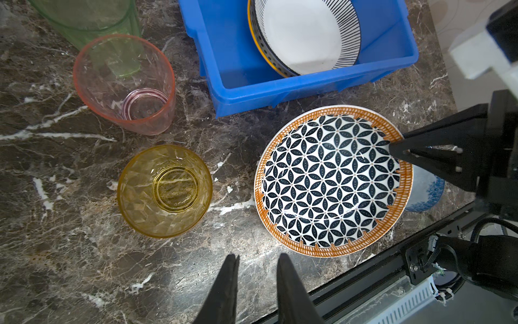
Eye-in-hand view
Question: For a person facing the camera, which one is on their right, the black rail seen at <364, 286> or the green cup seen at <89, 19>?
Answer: The green cup

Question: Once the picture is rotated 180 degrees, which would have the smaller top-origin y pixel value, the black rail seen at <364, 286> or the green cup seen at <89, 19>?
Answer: The black rail

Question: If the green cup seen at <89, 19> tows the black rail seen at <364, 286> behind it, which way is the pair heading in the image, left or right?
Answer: Left

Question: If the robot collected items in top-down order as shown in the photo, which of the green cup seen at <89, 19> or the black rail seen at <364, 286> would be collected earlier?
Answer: The green cup

